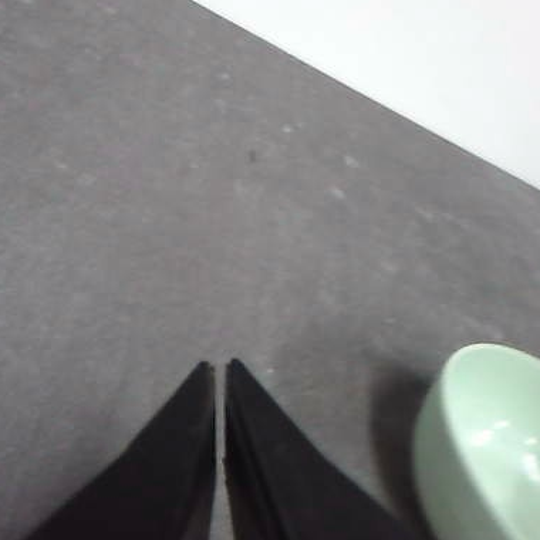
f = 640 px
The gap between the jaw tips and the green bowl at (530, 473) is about 275 mm.
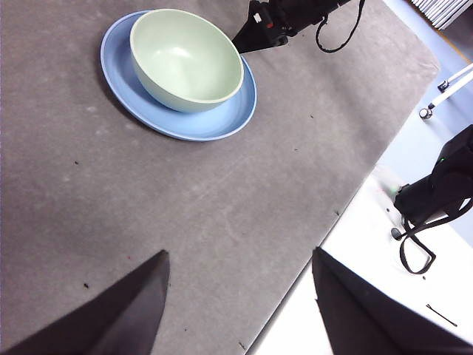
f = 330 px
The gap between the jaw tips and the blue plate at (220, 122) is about 338 mm.
